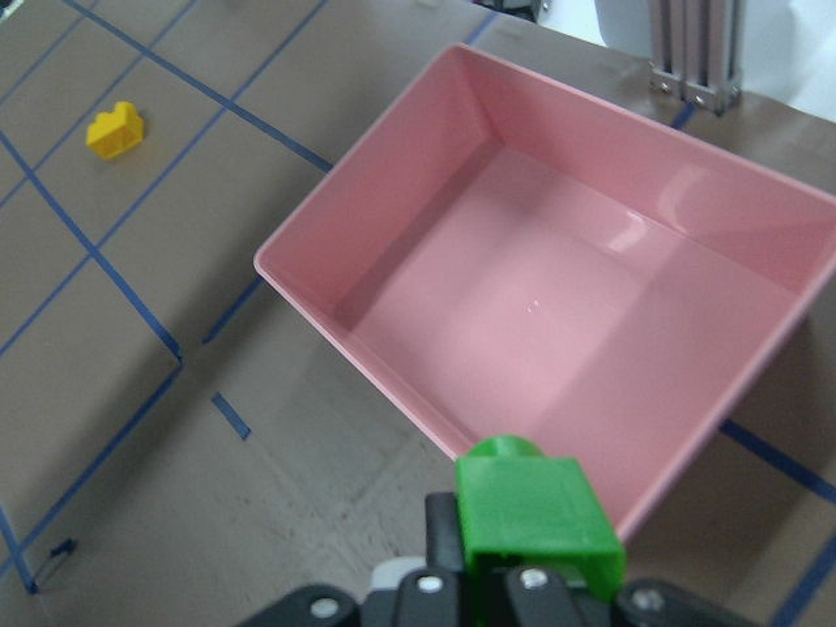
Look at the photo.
[request] In the wrist-mounted camera's frame, is an up or a down shift needed to point at the green block at pixel (x=529, y=508)?
[reply] up
[request] distance left right from fingers to the green block at pixel (x=529, y=508)?
[reply] right: 1.2 cm
